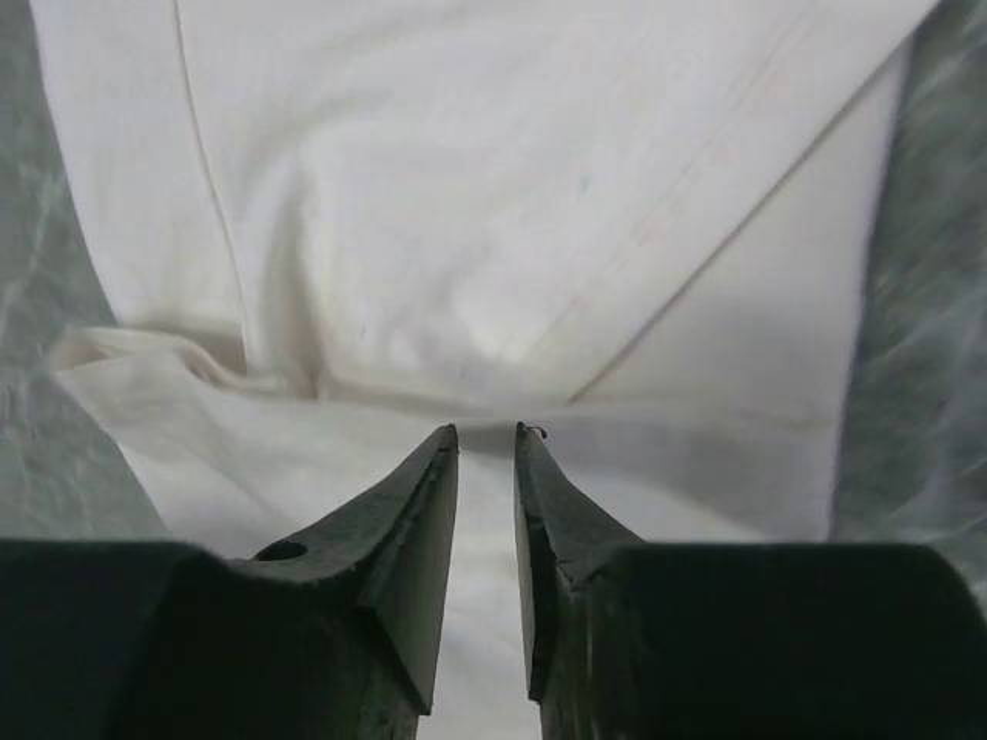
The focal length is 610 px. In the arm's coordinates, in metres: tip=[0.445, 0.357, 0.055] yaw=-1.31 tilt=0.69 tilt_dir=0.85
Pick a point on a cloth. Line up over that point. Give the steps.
Cloth: pixel (378, 222)
Going straight down, the gripper lands at: (528, 404)
Gap right in the image: about -0.050 m
Gap up in the image: about 0.049 m
Image right, in the arm's axes = (cos(yaw), sin(yaw)) = (cos(-1.31), sin(-1.31)) = (0.258, -0.966)
Image up, in the arm's axes = (-sin(yaw), cos(yaw)) = (0.966, 0.258)
Move = gap right * image right + gap up * image up = -0.050 * (0.258, -0.966) + 0.049 * (0.966, 0.258) = (0.034, 0.061) m
New position = tip + move = (0.445, 0.357) + (0.034, 0.061) = (0.479, 0.418) m
Distance to move = sqrt(0.034^2 + 0.061^2) = 0.070 m
Lined up to begin with (within 0.02 m)? 0.070 >= 0.02, so no
